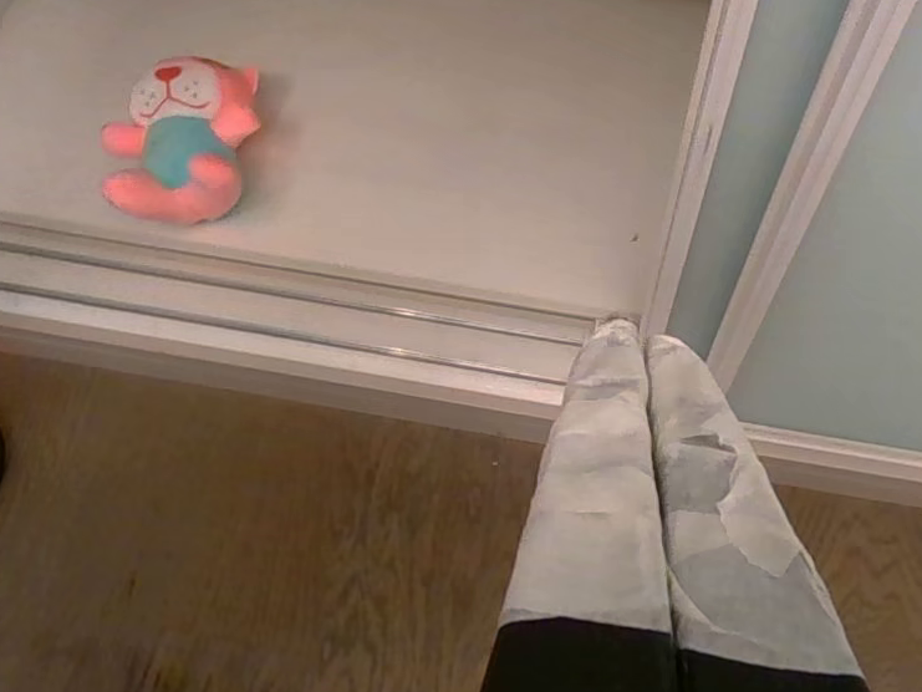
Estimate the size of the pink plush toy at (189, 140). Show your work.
True size ≈ 11.7 cm
Edges: (107, 124), (235, 150)
Size in pixels = sqrt((235 - 107)^2 + (150 - 124)^2) = 131 px
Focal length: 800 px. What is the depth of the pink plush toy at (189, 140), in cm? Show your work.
Distance = focal length * true size / size in pixels = 800 * 11.7 / 131 = 71.5 cm
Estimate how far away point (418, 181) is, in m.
0.757
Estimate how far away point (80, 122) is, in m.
0.772
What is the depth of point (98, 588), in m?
0.662
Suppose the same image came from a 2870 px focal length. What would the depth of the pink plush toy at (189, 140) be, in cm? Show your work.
Distance = focal length * true size / size in pixels = 2870 * 11.7 / 131 = 256.3 cm
